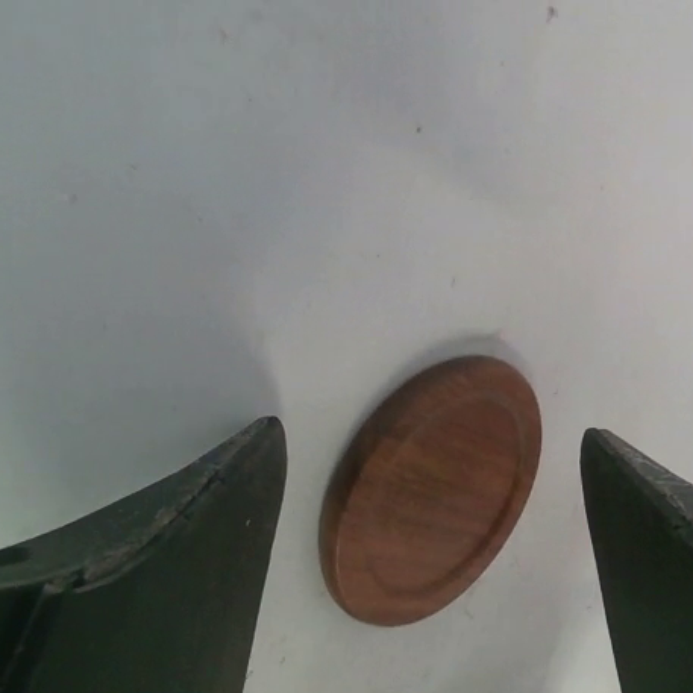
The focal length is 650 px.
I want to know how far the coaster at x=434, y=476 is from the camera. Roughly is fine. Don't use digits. Twenty centimetres.
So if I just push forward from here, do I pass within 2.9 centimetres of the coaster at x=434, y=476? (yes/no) No.
